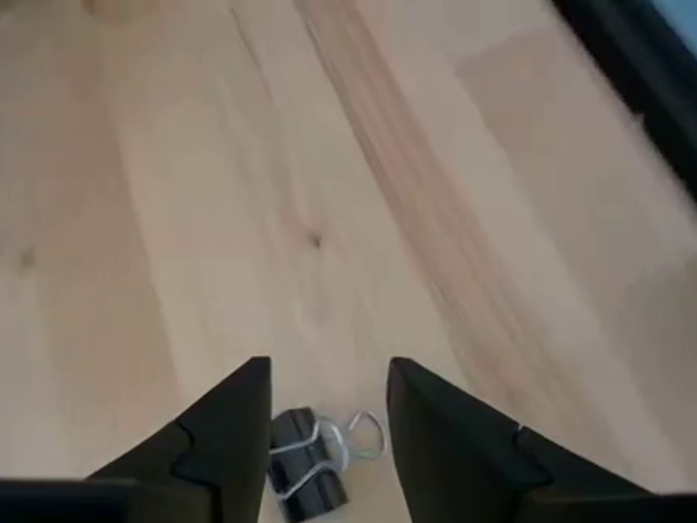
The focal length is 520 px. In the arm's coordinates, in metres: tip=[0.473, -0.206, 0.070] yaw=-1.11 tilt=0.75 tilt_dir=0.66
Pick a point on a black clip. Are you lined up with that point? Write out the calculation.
Black clip: at (305, 470)
Going straight down, the gripper lands at: (349, 427)
Error right in the picture ≈ -0.014 m
Error up in the picture ≈ -0.013 m
Picture right, in the arm's axes = (cos(yaw), sin(yaw)) = (cos(-1.11), sin(-1.11)) = (0.445, -0.896)
Picture up, in the arm's axes = (-sin(yaw), cos(yaw)) = (0.896, 0.445)
Move = error right * picture right + error up * picture up = -0.014 * (0.445, -0.896) + (-0.013) * (0.896, 0.445) = (-0.018, 0.007) m
Target = tip + move = (0.473, -0.206) + (-0.018, 0.007) = (0.455, -0.199) m
Length of the move = sqrt((-0.018)^2 + 0.007^2) = 0.019 m
Lined up (within 0.02 m)? 0.019 < 0.02, so yes
